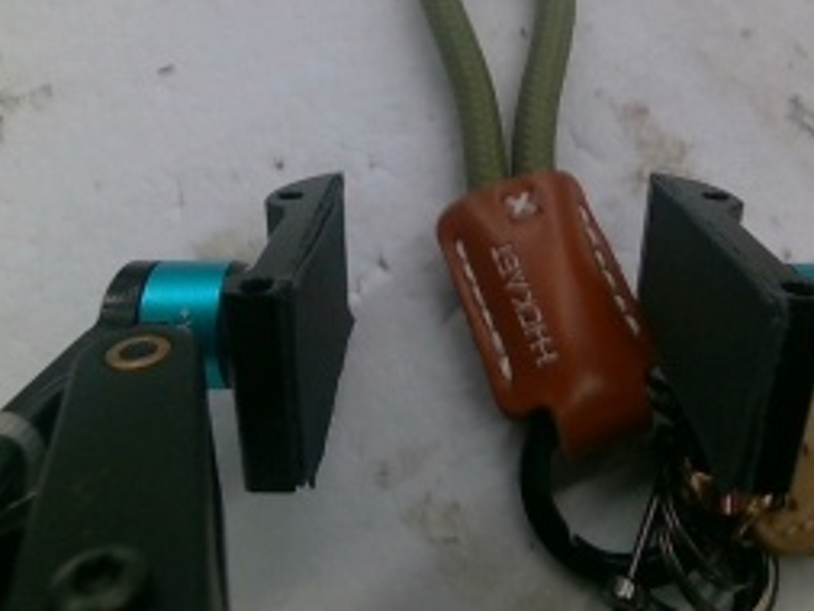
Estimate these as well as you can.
Give your best guess for how wide the small orange tag @ (551, 307) is. I need it in mm.
Answer: 24 mm
Figure out the length of the small orange tag @ (551, 307). I need it in mm.
Answer: 42 mm
I'd like the distance from the camera to the small orange tag @ (551, 307). I need it in mm.
Answer: 103 mm
